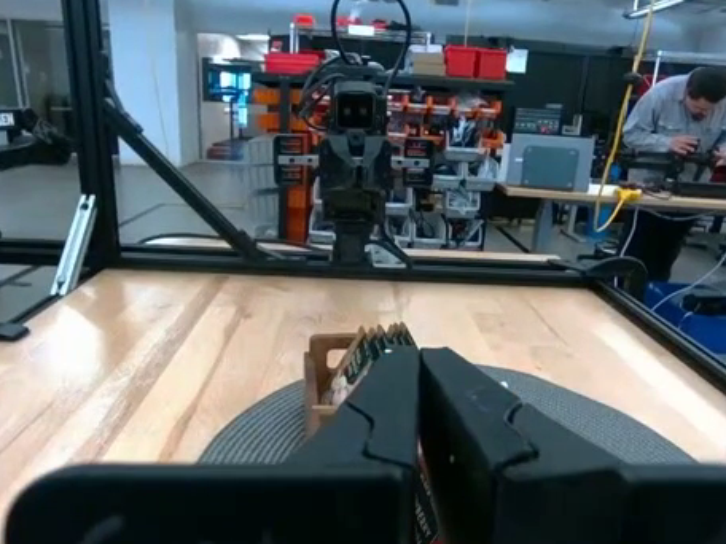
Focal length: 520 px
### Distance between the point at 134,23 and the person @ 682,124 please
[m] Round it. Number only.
4.2

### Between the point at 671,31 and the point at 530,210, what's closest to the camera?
point at 530,210

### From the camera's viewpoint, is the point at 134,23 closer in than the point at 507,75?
no

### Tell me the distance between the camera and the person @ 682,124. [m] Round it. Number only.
2.4

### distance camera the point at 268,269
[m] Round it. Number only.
0.8

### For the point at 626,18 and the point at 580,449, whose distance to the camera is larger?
point at 626,18

